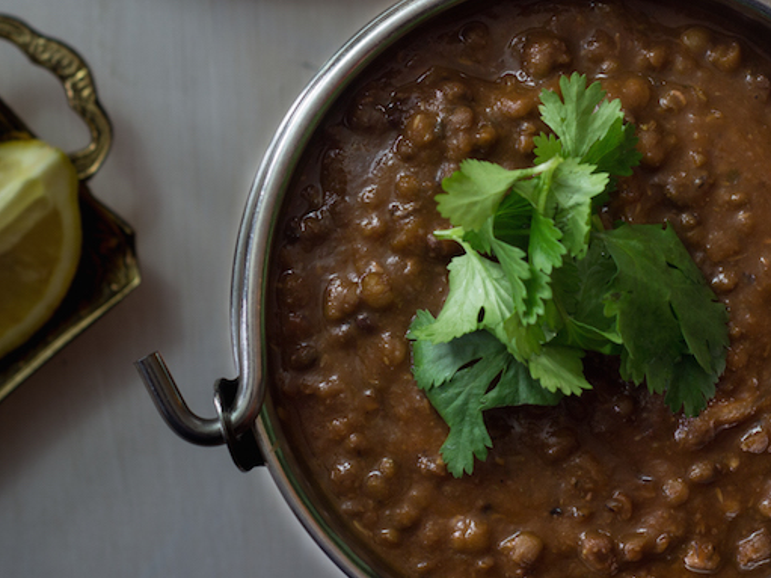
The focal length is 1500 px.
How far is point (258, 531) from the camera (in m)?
0.356
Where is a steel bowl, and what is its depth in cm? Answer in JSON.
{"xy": [747, 18], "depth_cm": 28.6}
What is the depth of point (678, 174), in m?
0.279
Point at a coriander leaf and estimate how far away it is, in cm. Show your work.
Pixel: (666, 316)
Edge pixels: (635, 227), (697, 412)
Size in the image = √((697 − 635)² + (412 − 227)²) = 195 px
Physical size ≈ 3.5 cm
Depth = focal length × physical size / size in the image = 1500 × 3.5 / 195 = 26.9 cm
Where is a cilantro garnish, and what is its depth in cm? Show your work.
Pixel: (560, 282)
Edge pixels: (465, 473), (620, 104)
Size in the image = √((620 − 465)² + (473 − 104)²) = 400 px
Physical size ≈ 7.1 cm
Depth = focal length × physical size / size in the image = 1500 × 7.1 / 400 = 26.6 cm
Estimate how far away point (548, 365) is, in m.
0.267
